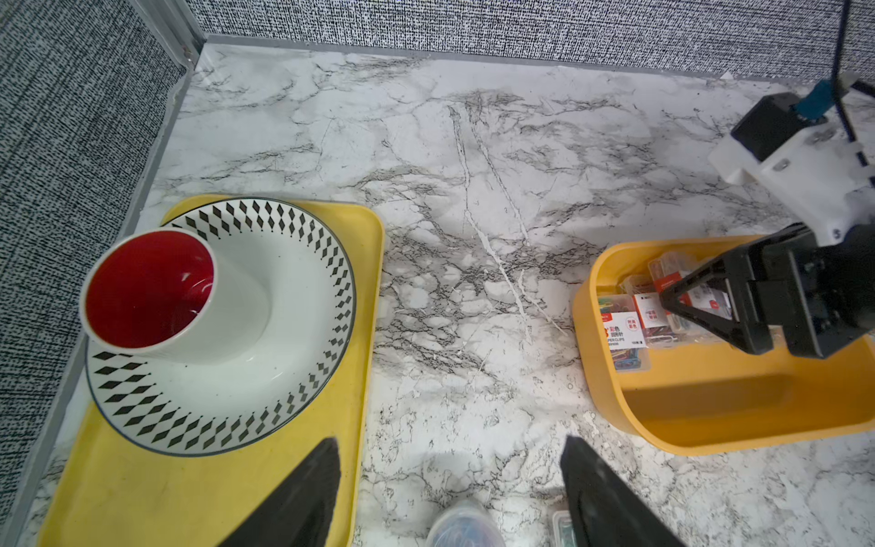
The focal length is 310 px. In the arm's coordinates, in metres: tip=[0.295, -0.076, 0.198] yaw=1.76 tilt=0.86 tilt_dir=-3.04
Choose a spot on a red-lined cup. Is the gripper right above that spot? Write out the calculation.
Red-lined cup: pixel (171, 302)
Going straight down, the gripper lands at: (425, 426)
Gap right in the picture ≈ -0.207 m
Gap up in the picture ≈ 0.088 m
Picture right, in the arm's axes = (cos(yaw), sin(yaw)) = (cos(1.76), sin(1.76)) = (-0.188, 0.982)
Picture up, in the arm's axes = (-sin(yaw), cos(yaw)) = (-0.982, -0.188)
Move = gap right × picture right + gap up × picture up = -0.207 × (-0.188, 0.982) + 0.088 × (-0.982, -0.188) = (-0.047, -0.220) m
Goal = tip + move = (0.295, -0.076) + (-0.047, -0.220) = (0.248, -0.296) m
Distance to move = √((-0.047)² + (-0.220)²) = 0.225 m
Lined up (within 0.02 m)? 0.225 ≥ 0.02, so no
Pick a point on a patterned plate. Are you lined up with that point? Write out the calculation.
Patterned plate: pixel (187, 409)
Going straight down, the gripper lands at: (425, 426)
Gap right in the picture ≈ -0.189 m
Gap up in the picture ≈ 0.014 m
Picture right, in the arm's axes = (cos(yaw), sin(yaw)) = (cos(1.76), sin(1.76)) = (-0.188, 0.982)
Picture up, in the arm's axes = (-sin(yaw), cos(yaw)) = (-0.982, -0.188)
Move = gap right × picture right + gap up × picture up = -0.189 × (-0.188, 0.982) + 0.014 × (-0.982, -0.188) = (0.022, -0.188) m
Goal = tip + move = (0.295, -0.076) + (0.022, -0.188) = (0.317, -0.264) m
Distance to move = √(0.022² + (-0.188)²) = 0.189 m
Lined up (within 0.02 m)? 0.189 ≥ 0.02, so no
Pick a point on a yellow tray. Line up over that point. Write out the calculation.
Yellow tray: pixel (132, 496)
Going straight down, the gripper lands at: (425, 426)
Gap right in the picture ≈ -0.222 m
Gap up in the picture ≈ -0.044 m
Picture right, in the arm's axes = (cos(yaw), sin(yaw)) = (cos(1.76), sin(1.76)) = (-0.188, 0.982)
Picture up, in the arm's axes = (-sin(yaw), cos(yaw)) = (-0.982, -0.188)
Move = gap right × picture right + gap up × picture up = -0.222 × (-0.188, 0.982) + (-0.044) × (-0.982, -0.188) = (0.085, -0.210) m
Goal = tip + move = (0.295, -0.076) + (0.085, -0.210) = (0.380, -0.286) m
Distance to move = √(0.085² + (-0.210)²) = 0.227 m
Lined up to begin with (within 0.02 m)? 0.227 ≥ 0.02, so no
